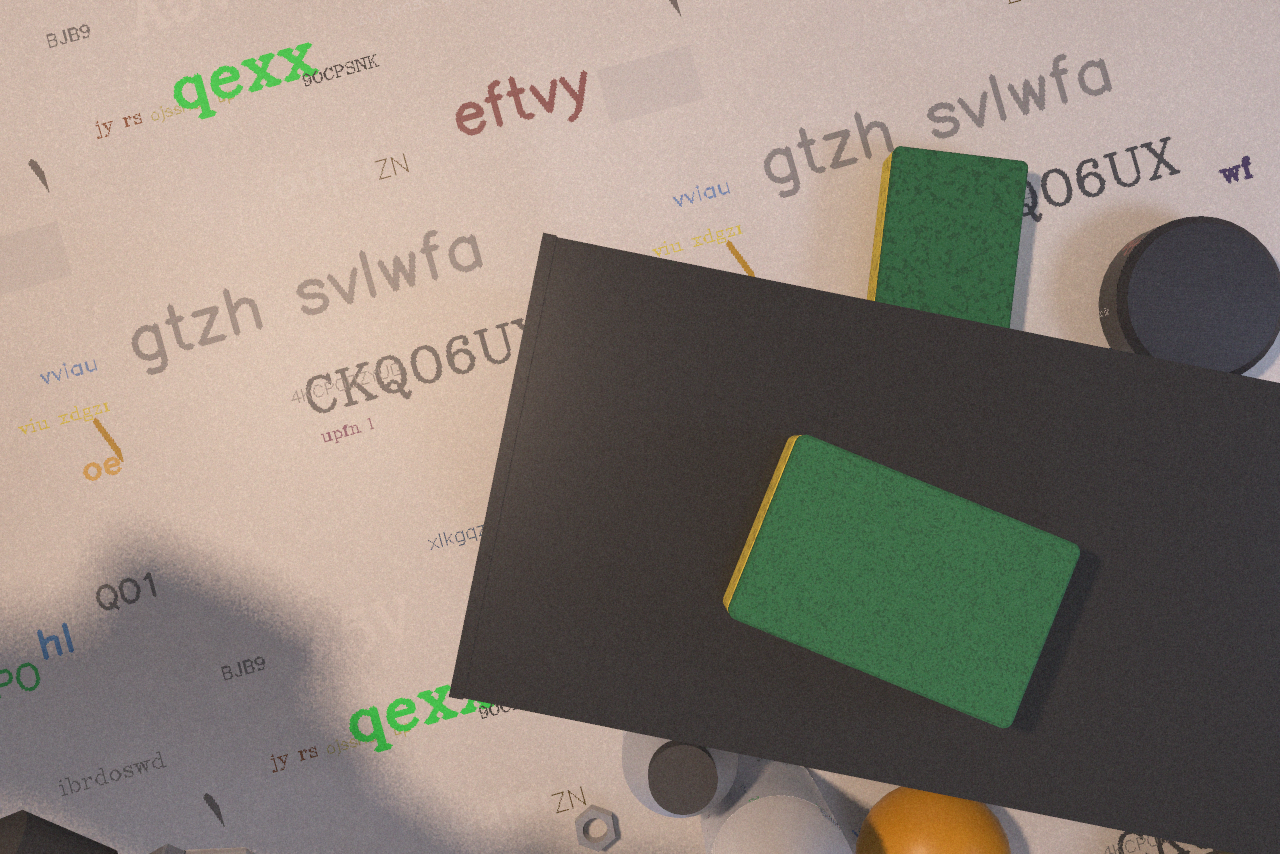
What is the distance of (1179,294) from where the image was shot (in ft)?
2.257

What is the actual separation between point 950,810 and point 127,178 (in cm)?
52.6

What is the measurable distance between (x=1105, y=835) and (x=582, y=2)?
1.691ft

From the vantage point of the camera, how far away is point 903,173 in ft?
2.262

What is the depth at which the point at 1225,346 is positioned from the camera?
68.8 cm

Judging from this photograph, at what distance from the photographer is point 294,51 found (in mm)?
723

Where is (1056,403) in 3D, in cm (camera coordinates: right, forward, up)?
(15.0, 49.6, 0.8)

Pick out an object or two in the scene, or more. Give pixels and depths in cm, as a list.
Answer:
- can (1193, 295): 68.8 cm

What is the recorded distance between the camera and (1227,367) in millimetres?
687

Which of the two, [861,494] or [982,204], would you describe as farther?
[982,204]

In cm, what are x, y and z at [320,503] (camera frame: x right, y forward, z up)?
(-16.7, 71.9, -4.0)

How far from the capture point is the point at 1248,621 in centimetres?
49.5

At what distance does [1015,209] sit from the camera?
69.0cm

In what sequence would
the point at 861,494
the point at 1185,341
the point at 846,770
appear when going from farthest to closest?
the point at 1185,341, the point at 846,770, the point at 861,494

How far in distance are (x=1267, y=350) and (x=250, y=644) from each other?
0.541 metres

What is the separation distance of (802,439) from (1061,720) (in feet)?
0.471

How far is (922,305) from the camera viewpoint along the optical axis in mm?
689

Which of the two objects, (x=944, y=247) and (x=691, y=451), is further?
(x=944, y=247)
